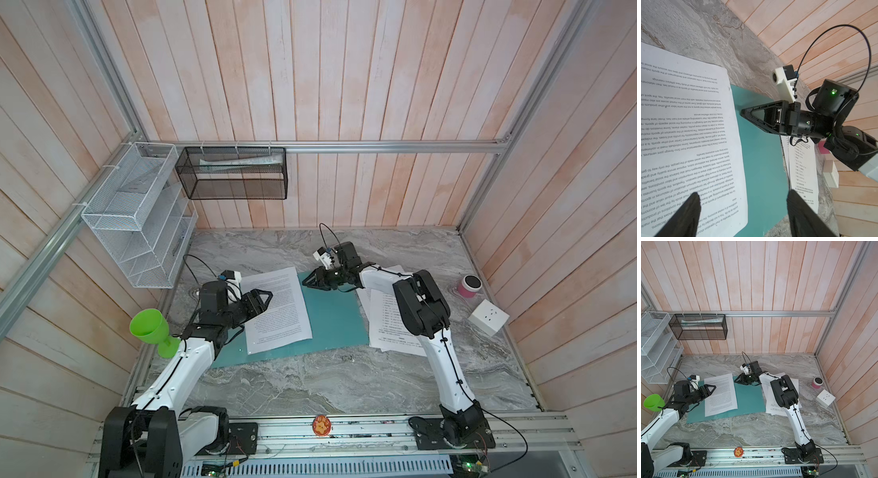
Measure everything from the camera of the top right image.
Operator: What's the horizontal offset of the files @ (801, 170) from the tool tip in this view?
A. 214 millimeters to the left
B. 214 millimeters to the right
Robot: B.
